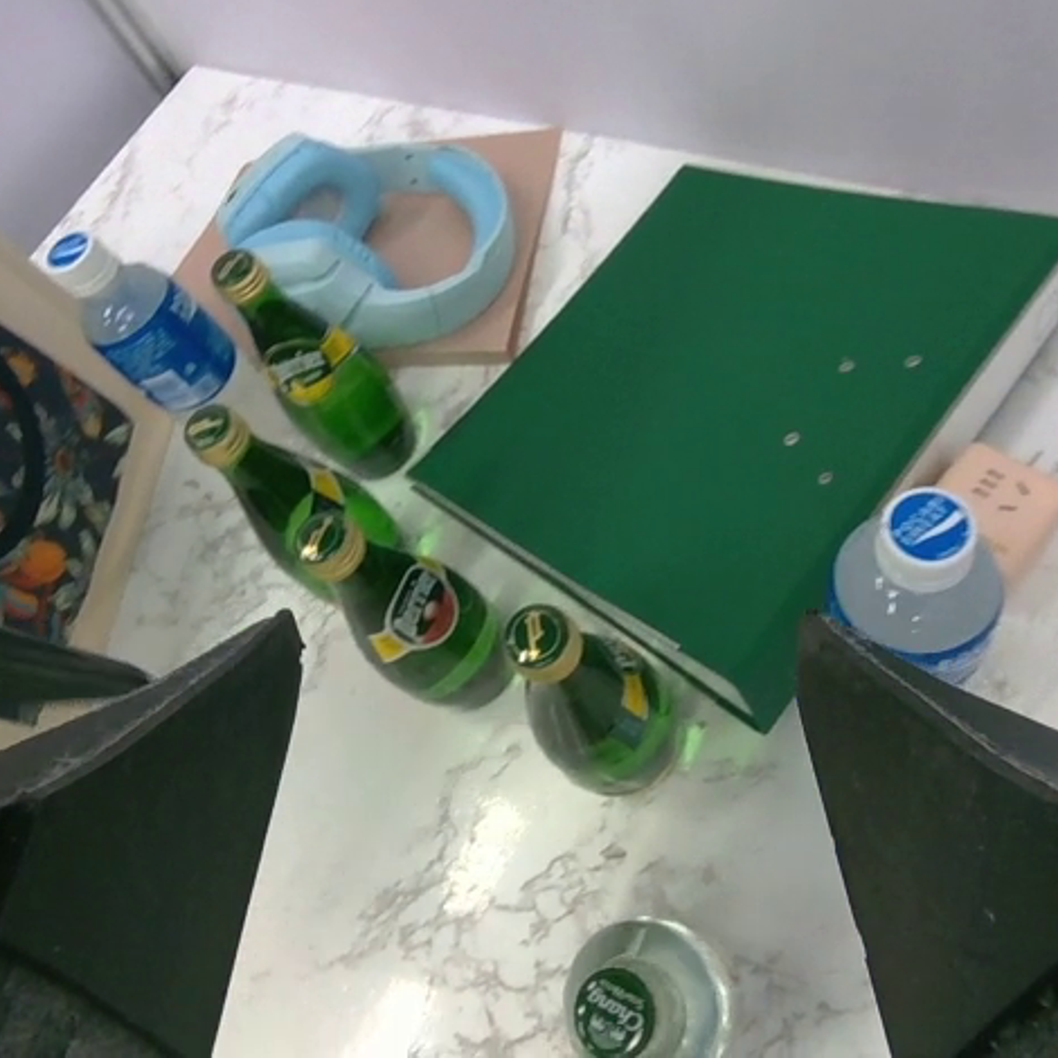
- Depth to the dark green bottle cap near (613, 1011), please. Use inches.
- 11.0 inches
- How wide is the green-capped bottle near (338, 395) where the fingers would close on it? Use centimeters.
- 5.3 centimeters
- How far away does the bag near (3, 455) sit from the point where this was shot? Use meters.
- 0.531 meters
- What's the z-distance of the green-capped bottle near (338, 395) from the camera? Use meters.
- 0.529 meters
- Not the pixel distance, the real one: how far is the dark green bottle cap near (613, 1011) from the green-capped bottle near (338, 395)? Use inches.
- 14.6 inches
